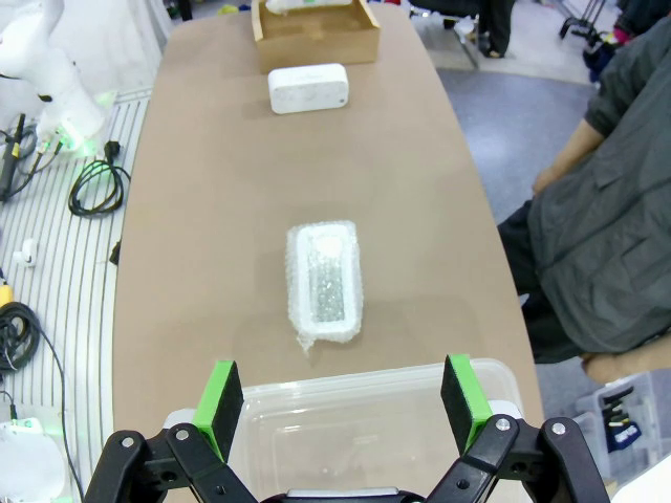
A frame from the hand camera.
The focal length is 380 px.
1. For the log: distance between the spot at [8, 215] and the tub at [367, 391]?
Options: 456 millimetres | 217 millimetres | 958 millimetres
958 millimetres
2. Can you tell how far the spot at [303, 481] is from the camera?
Options: 866 millimetres | 418 millimetres
418 millimetres
3. how far is the spot at [130, 318] from the spot at [430, 250] in real life
Options: 208 millimetres | 451 millimetres | 977 millimetres | 2116 millimetres
451 millimetres
4. How far apart, point to point, are the spot at [286, 112] and the spot at [37, 408]?
Options: 488 millimetres | 748 millimetres
748 millimetres
5. Checking: how far is the spot at [303, 481] from the spot at [244, 268]?
Options: 300 millimetres | 1368 millimetres | 640 millimetres
300 millimetres
6. At what distance from the camera does the tub at [367, 391] appear?
Options: 407 millimetres | 226 millimetres
407 millimetres
